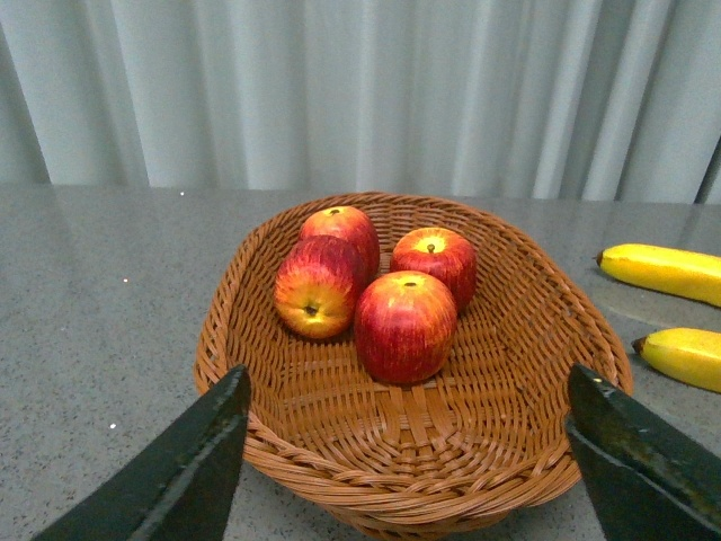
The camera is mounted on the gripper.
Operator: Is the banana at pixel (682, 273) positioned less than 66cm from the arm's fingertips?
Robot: yes
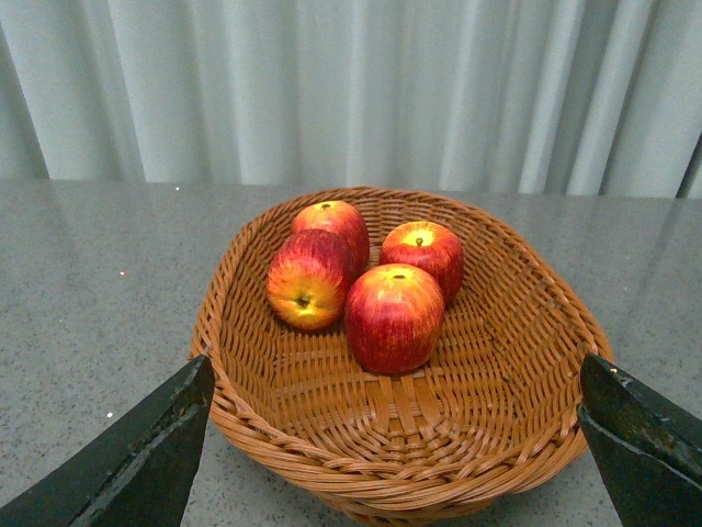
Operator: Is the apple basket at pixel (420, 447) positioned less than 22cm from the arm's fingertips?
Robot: yes
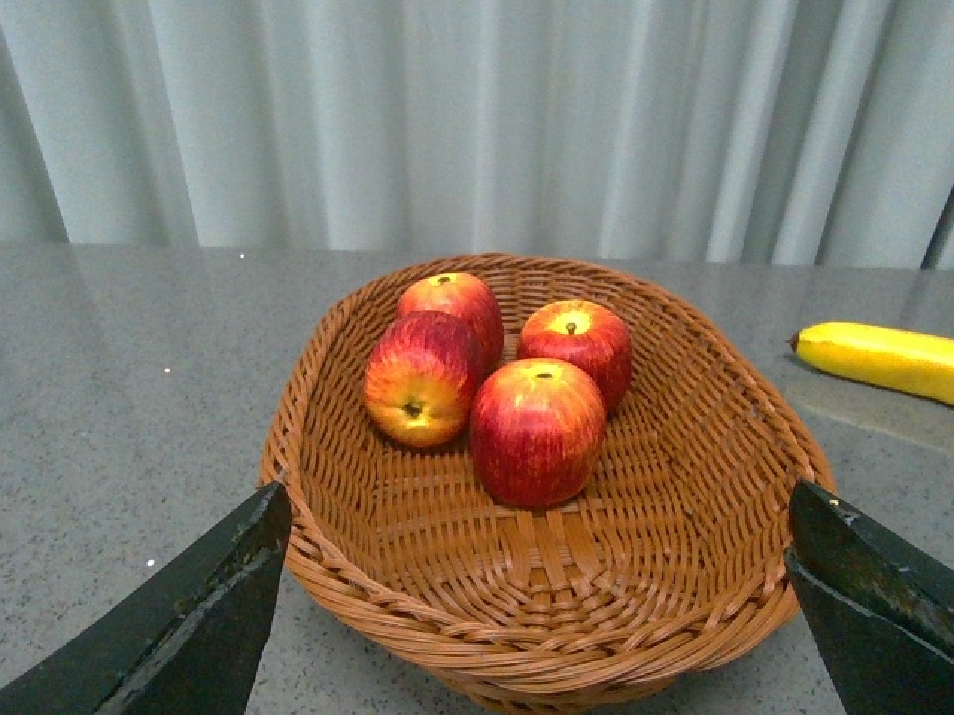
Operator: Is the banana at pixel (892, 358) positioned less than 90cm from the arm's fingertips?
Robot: yes
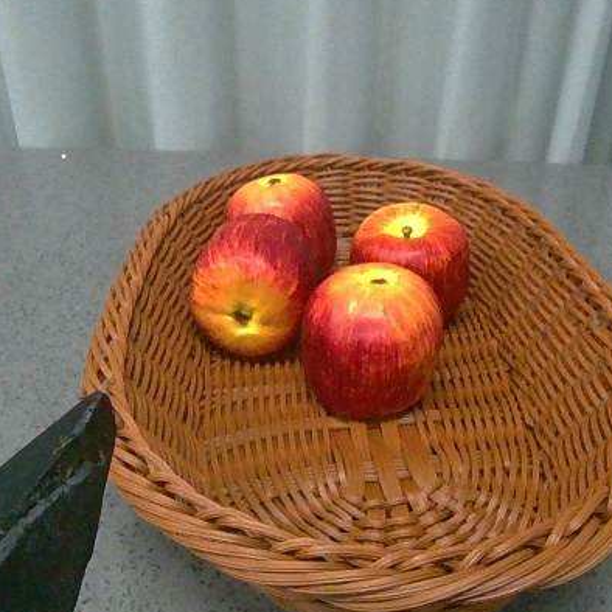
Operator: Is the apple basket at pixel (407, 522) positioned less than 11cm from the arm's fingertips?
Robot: no
